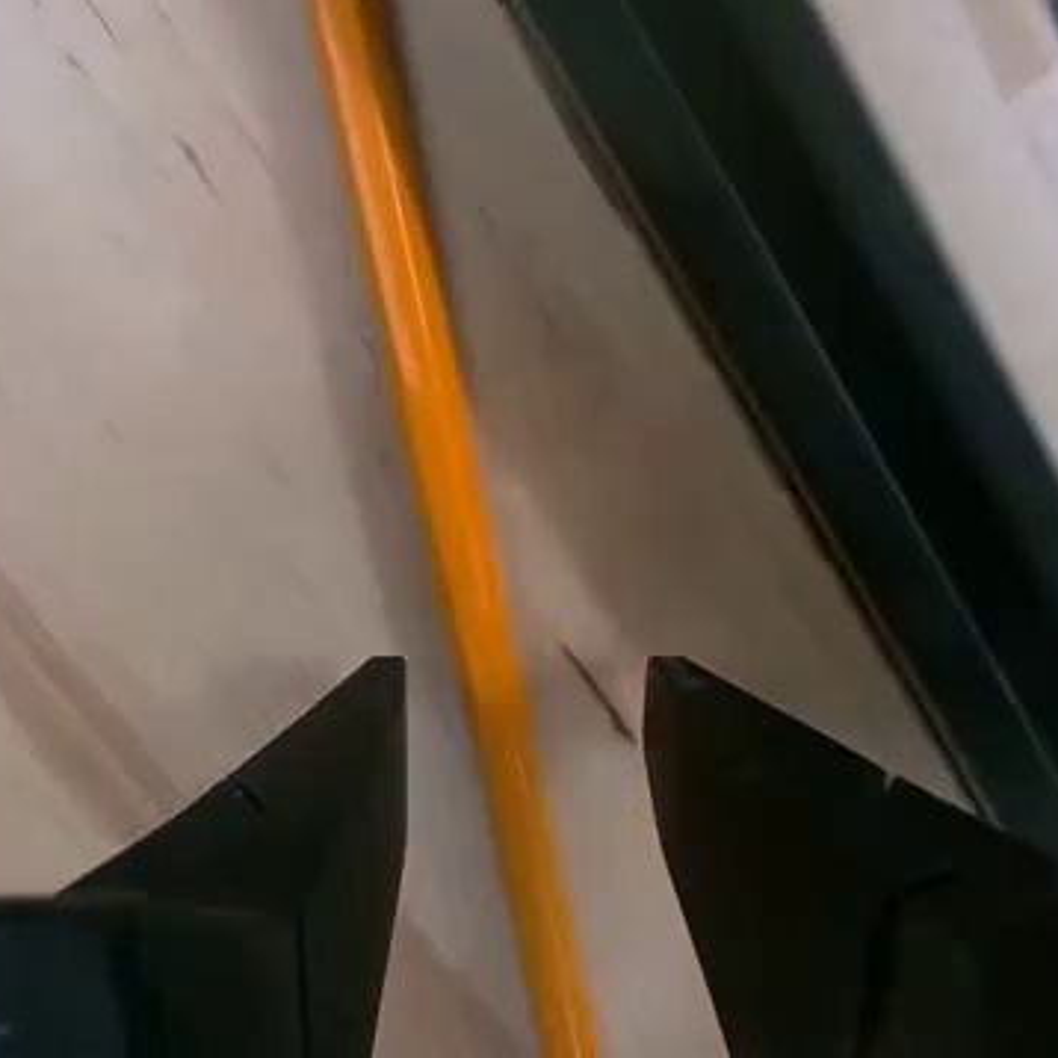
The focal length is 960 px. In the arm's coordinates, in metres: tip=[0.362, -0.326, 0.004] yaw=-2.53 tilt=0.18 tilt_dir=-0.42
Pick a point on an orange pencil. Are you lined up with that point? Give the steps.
Orange pencil: pixel (429, 465)
Going straight down, the gripper lands at: (544, 671)
Gap right in the image ~ -0.012 m
Gap up in the image ~ 0.026 m
Image right, in the arm's axes = (cos(yaw), sin(yaw)) = (cos(-2.53), sin(-2.53)) = (-0.819, -0.574)
Image up, in the arm's axes = (-sin(yaw), cos(yaw)) = (0.574, -0.819)
Move = gap right * image right + gap up * image up = -0.012 * (-0.819, -0.574) + 0.026 * (0.574, -0.819) = (0.025, -0.014) m
New position = tip + move = (0.362, -0.326) + (0.025, -0.014) = (0.387, -0.340) m
Distance to move = sqrt(0.025**2 + (-0.014)**2) = 0.029 m
Lined up (within 0.02 m)? 0.029 >= 0.02, so no
